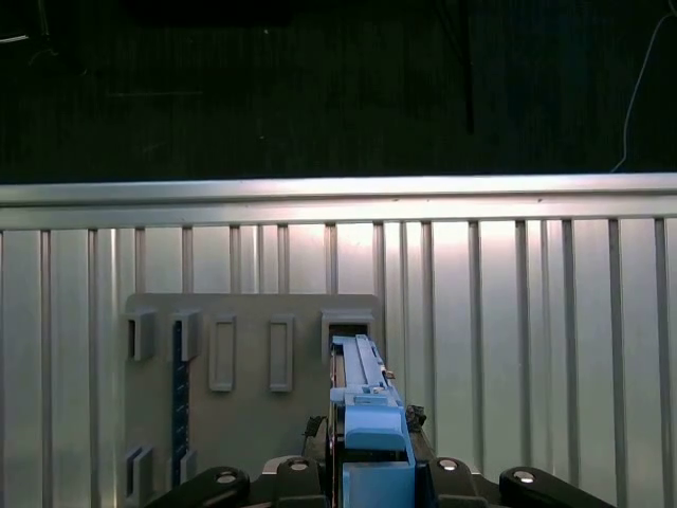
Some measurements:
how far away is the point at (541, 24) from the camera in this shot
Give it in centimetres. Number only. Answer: 118.9
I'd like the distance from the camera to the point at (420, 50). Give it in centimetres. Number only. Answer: 116.5
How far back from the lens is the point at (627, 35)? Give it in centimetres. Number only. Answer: 120.4
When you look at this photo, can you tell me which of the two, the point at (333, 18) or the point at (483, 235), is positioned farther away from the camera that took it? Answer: point at (333, 18)
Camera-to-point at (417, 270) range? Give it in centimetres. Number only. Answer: 34.9
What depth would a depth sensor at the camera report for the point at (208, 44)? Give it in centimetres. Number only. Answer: 114.7
